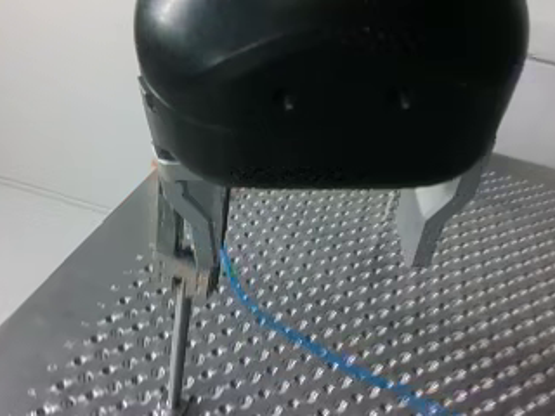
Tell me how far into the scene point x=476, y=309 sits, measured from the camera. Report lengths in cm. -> 45.1 cm
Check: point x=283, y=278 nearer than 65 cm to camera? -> Yes
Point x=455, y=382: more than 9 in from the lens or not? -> Yes
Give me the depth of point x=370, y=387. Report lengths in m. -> 0.362 m
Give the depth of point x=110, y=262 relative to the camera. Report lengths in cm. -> 42.2 cm
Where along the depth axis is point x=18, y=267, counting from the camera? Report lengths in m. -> 1.330 m
